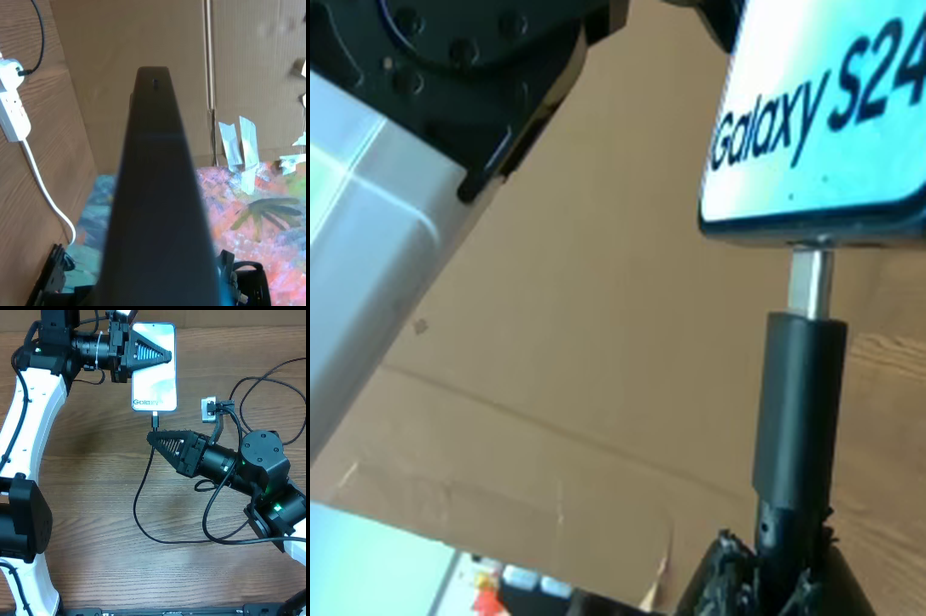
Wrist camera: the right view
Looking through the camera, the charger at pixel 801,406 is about 8.3 cm away.
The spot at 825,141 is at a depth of 6.9 cm.
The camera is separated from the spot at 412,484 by 87.0 cm.
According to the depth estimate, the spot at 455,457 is 86.9 cm from the camera.
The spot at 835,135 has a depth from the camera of 6.7 cm.
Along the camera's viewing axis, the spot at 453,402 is 86.7 cm out.
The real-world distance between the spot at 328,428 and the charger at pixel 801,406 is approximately 19.0 cm.
